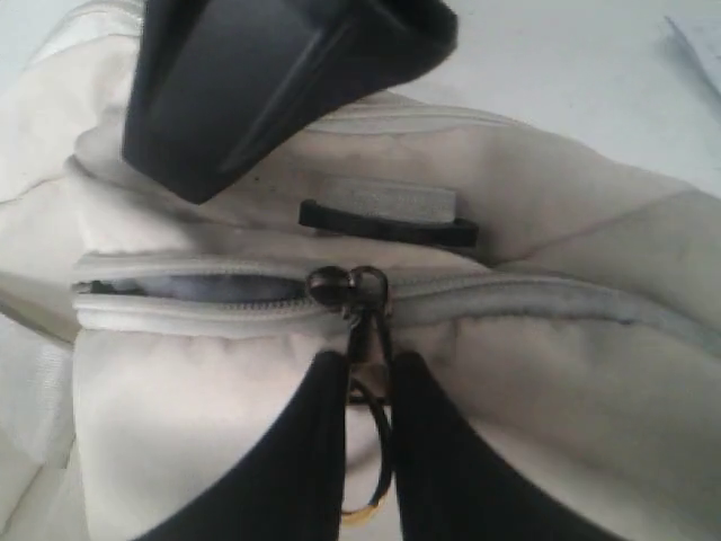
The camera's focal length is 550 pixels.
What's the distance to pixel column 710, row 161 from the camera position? Approx. 304mm.
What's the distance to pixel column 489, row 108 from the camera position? Approx. 341mm.
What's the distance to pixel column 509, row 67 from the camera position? Approx. 359mm.
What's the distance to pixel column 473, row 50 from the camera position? Approx. 373mm.
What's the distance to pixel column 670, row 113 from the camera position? Approx. 325mm.
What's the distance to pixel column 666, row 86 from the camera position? Approx. 337mm.
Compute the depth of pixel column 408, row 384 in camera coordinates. Approx. 99mm.
